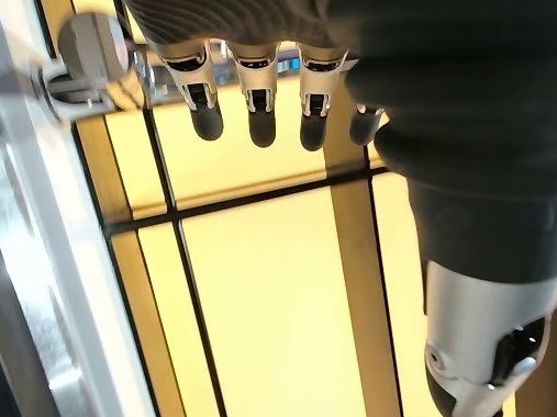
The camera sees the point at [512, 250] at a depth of six centimetres.
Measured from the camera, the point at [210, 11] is eight centimetres away.
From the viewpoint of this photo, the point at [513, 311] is six centimetres away.
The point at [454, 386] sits eight centimetres from the camera.
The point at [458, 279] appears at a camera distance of seven centimetres.
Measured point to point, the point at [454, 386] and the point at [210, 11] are ten centimetres apart.
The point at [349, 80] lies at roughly seven centimetres from the camera.
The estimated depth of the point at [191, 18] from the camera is eight centimetres.
